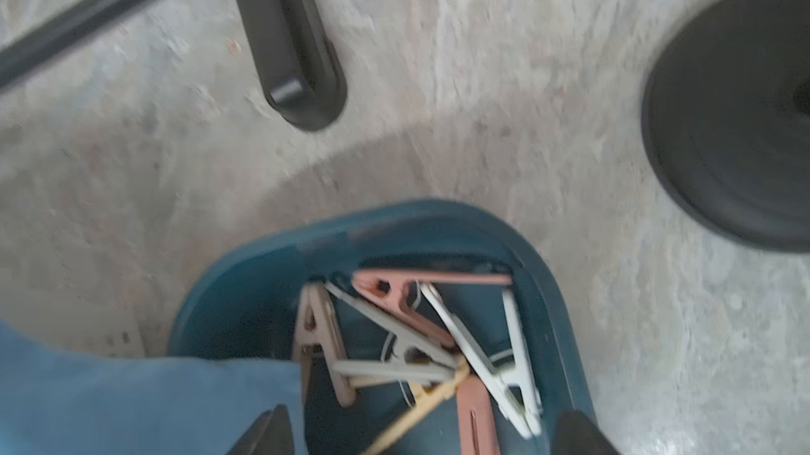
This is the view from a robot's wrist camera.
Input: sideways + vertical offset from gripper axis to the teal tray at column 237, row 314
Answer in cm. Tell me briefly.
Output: It's 8.6 cm to the left and 5.1 cm down.
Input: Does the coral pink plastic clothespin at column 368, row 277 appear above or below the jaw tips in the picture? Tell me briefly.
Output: In the picture, the coral pink plastic clothespin at column 368, row 277 is above the jaw tips.
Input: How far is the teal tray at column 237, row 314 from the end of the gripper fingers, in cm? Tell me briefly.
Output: 13.5 cm from the fingertips.
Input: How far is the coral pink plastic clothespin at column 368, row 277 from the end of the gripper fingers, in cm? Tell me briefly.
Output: 12.3 cm from the fingertips.
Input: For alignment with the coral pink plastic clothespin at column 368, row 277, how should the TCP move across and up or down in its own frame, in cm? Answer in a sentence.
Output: The gripper should go 2.7 cm to the left and 4.7 cm down.
